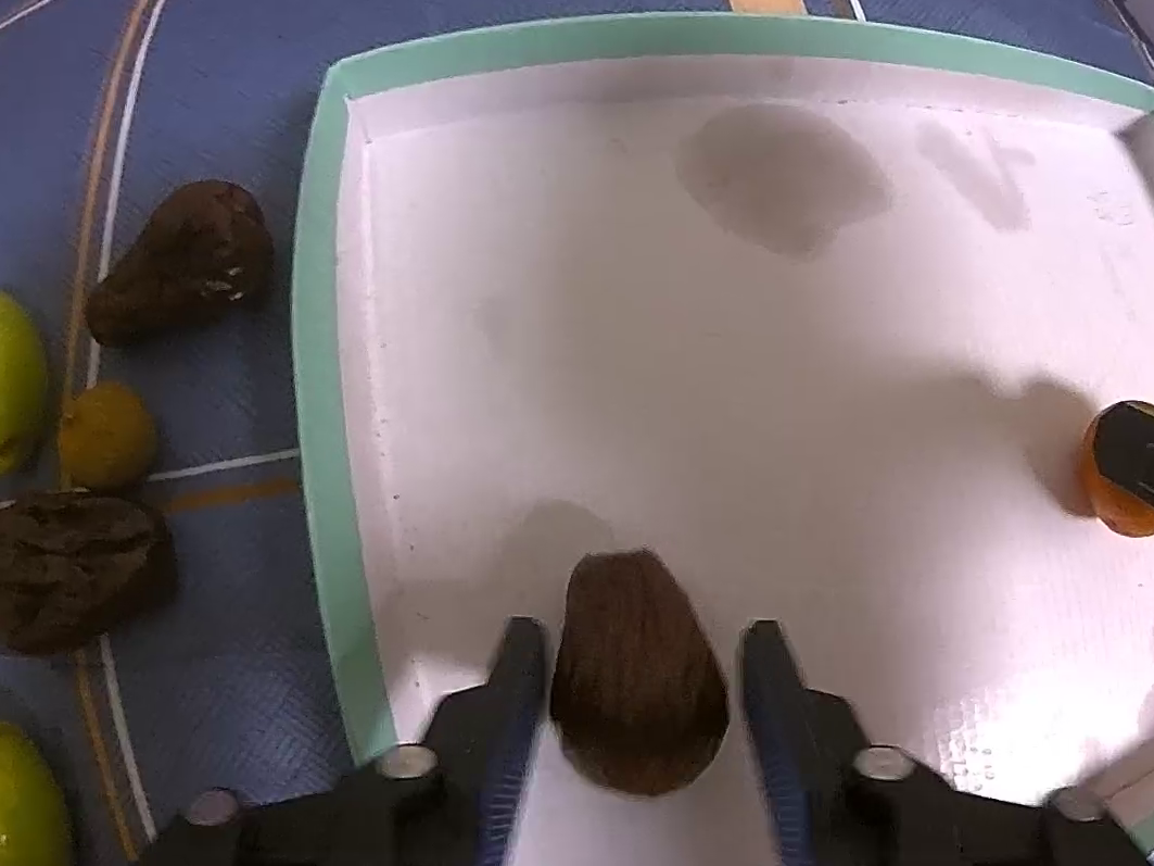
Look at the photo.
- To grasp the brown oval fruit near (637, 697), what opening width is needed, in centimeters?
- 2.9 centimeters or so.
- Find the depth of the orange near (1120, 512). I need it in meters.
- Around 0.131 meters.
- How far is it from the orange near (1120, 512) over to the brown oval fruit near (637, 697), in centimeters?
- 12.4 centimeters
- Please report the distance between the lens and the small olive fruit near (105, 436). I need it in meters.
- Roughly 0.112 meters.
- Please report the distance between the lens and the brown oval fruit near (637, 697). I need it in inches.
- Somewhere near 3.9 inches.
